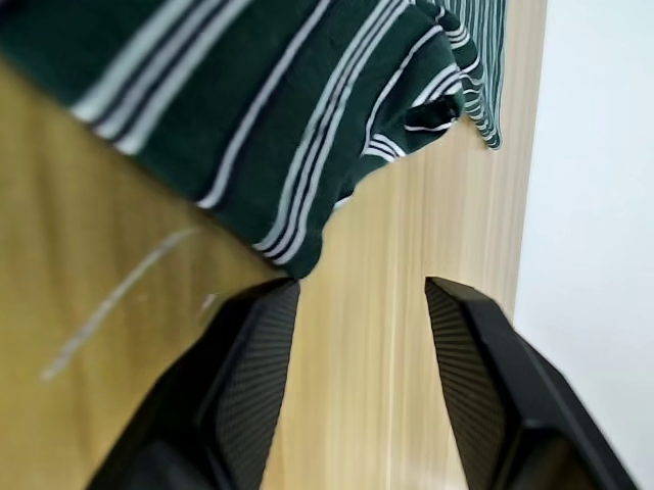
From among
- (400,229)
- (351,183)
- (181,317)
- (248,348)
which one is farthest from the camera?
(400,229)

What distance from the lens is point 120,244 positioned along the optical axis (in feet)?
0.245

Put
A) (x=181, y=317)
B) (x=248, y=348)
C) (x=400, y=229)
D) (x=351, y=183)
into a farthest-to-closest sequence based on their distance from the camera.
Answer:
(x=400, y=229) → (x=351, y=183) → (x=181, y=317) → (x=248, y=348)

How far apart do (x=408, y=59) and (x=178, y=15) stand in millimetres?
97

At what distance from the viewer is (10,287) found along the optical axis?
6.3 centimetres

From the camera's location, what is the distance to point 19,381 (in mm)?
66

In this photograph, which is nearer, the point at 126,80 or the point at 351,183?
the point at 126,80

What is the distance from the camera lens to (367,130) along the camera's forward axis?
0.415 feet

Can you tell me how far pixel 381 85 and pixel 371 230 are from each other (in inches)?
2.58

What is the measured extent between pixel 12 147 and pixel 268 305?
0.199ft

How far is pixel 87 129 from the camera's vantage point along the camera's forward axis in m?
0.070

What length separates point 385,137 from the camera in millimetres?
141

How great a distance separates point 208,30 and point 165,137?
3.1 cm

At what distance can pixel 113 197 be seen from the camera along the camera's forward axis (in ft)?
0.241

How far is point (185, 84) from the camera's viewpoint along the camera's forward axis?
0.078m

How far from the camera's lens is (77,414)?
7.5cm

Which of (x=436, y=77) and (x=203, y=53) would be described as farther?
(x=436, y=77)

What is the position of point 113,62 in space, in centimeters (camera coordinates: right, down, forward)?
(-4.8, -4.4, 6.8)

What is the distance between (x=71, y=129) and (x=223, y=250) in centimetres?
4.4

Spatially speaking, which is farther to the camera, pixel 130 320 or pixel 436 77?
pixel 436 77

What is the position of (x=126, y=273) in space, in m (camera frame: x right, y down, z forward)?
(-0.051, 0.003, 0.076)

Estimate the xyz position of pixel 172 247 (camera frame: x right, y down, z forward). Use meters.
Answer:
(-0.043, -0.003, 0.083)

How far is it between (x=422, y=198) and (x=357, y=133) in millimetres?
96
